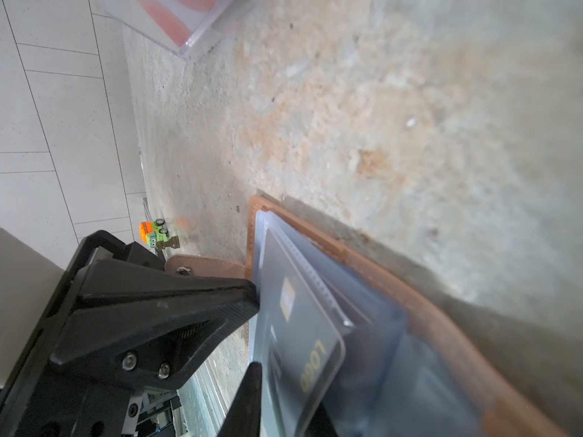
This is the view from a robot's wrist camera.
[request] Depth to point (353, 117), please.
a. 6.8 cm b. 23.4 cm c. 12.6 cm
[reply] a
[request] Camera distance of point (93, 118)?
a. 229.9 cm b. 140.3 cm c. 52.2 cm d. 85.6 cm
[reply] c
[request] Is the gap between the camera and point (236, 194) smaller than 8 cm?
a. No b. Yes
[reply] a
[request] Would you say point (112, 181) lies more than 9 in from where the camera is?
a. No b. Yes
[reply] b
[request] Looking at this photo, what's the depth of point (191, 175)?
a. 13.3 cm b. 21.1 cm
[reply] b
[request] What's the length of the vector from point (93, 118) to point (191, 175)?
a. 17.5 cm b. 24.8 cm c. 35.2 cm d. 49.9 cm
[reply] d
